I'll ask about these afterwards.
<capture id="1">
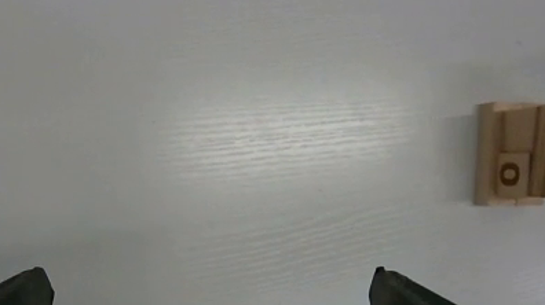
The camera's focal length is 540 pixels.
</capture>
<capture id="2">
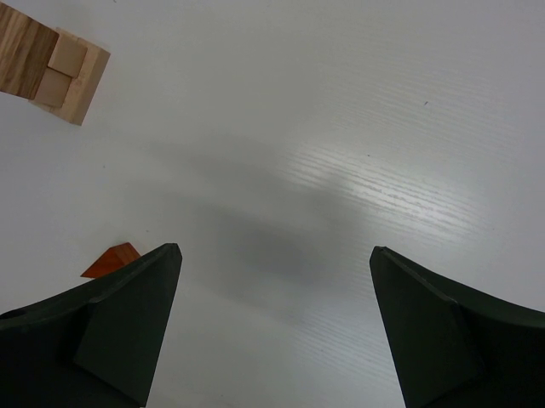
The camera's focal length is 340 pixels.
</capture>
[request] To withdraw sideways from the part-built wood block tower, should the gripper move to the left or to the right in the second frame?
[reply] right
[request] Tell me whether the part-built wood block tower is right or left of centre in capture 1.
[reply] right
